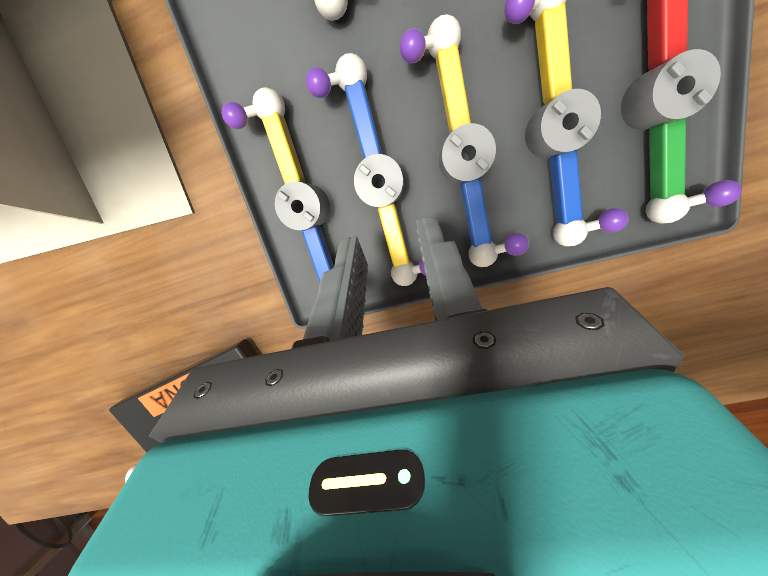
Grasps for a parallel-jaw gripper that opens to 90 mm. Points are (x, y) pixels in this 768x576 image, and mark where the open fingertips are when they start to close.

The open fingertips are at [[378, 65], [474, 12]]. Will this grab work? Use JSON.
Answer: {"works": true}

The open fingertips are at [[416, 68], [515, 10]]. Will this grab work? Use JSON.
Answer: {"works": false, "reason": "finger_hits_object"}

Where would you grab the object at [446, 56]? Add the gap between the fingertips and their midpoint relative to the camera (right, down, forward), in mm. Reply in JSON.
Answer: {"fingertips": [[420, 102], [478, 61]], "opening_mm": 40, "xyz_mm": [41, -129, 171]}

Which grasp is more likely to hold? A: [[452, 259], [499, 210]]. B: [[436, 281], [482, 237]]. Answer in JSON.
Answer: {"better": "A", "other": "finger_hits_object"}

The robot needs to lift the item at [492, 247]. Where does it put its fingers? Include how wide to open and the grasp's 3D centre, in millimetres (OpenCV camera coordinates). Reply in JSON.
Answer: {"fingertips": [[445, 210], [496, 190]], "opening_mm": 36, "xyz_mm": [61, -61, 192]}

